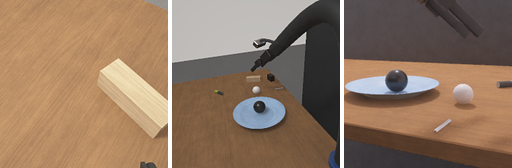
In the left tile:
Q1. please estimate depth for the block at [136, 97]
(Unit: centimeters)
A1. It's about 28.8 cm away.

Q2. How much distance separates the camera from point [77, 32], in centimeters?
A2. Its depth is about 37.7 cm.

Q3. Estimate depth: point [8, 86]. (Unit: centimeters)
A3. Roughly 31.5 cm from the viewpoint.

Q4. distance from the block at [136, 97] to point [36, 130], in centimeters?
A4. approx 11.8 cm

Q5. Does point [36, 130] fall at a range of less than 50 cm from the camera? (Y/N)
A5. Y

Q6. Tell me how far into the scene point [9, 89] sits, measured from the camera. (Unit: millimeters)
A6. That's 312 mm.

